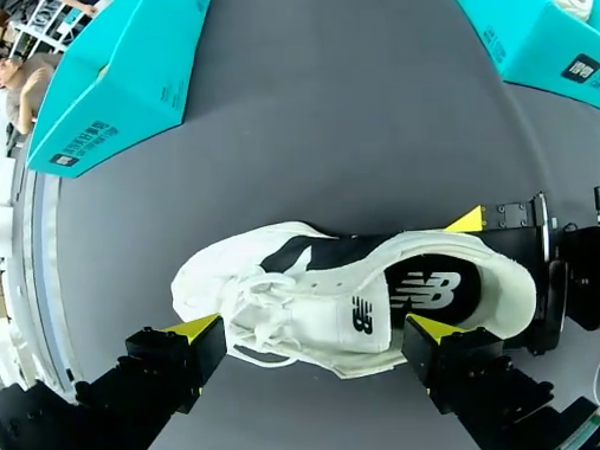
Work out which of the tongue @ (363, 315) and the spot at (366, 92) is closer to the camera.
tongue @ (363, 315)
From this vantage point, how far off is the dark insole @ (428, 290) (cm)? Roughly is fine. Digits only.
17
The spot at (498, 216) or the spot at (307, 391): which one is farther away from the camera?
spot at (307, 391)
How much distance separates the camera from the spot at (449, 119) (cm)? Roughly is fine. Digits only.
20
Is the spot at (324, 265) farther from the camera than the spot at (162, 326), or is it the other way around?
spot at (162, 326)
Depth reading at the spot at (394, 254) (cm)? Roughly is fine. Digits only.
14
